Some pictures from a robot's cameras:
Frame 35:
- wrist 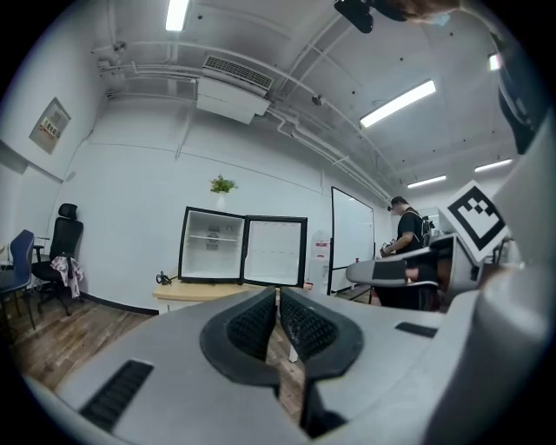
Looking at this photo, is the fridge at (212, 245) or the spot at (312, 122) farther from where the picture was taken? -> The spot at (312, 122)
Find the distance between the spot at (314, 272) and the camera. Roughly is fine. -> 2.2 m
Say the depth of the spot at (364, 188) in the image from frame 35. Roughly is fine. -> 3.8 m
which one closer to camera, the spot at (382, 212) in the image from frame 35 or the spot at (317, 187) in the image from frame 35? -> The spot at (317, 187) in the image from frame 35
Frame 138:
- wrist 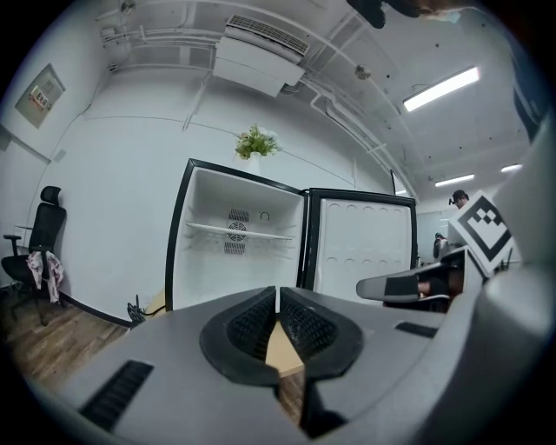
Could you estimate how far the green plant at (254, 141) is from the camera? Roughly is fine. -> 0.6 m
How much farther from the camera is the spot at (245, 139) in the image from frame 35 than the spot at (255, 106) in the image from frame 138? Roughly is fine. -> 0.5 m
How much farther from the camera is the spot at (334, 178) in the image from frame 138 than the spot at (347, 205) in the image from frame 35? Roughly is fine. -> 0.4 m
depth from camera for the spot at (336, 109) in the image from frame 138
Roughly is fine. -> 1.4 m
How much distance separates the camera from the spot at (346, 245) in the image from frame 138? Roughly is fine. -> 0.4 m
